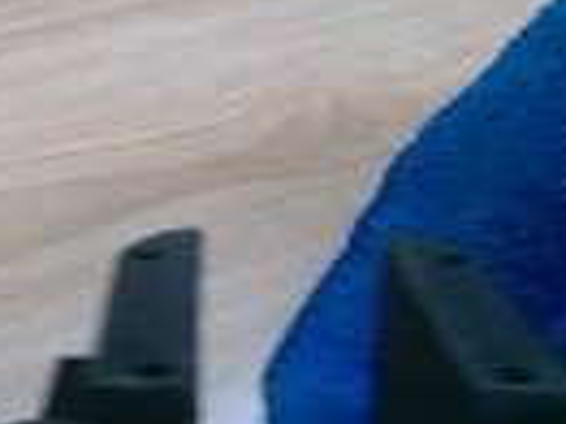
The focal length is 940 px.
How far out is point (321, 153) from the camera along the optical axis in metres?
0.210

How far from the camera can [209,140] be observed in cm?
20.4

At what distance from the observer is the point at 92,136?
197 millimetres

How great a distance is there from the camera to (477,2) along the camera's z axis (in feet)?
0.877

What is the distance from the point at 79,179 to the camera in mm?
187

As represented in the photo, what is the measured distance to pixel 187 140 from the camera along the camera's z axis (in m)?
0.203

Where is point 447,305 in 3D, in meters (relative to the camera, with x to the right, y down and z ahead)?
(0.015, 0.009, 0.089)

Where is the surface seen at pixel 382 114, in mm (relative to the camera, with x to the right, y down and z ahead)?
(23, -22, 224)

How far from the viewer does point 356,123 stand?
0.720 ft

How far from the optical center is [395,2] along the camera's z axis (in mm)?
258

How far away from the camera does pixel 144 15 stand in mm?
230
